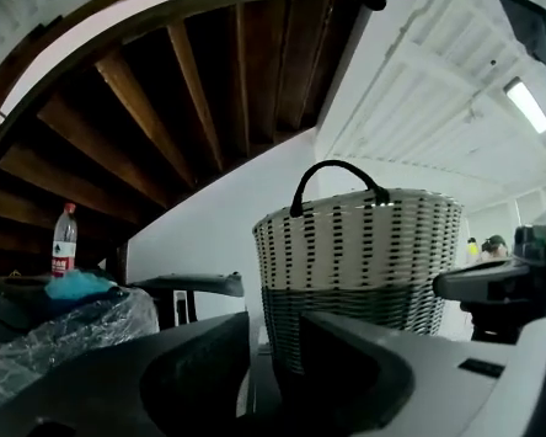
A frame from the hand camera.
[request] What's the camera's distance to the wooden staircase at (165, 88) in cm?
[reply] 70.1
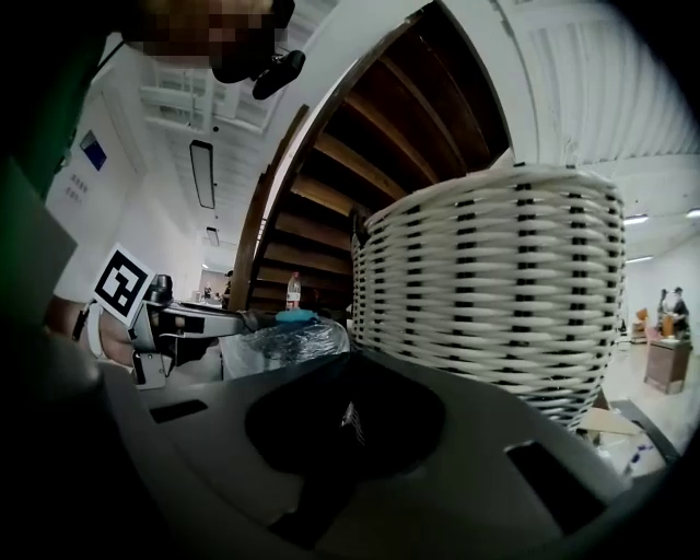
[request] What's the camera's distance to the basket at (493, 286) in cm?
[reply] 8.1
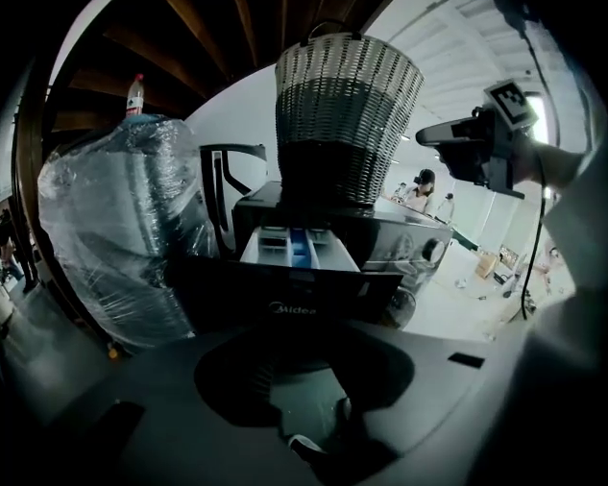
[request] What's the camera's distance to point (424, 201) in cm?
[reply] 125.3
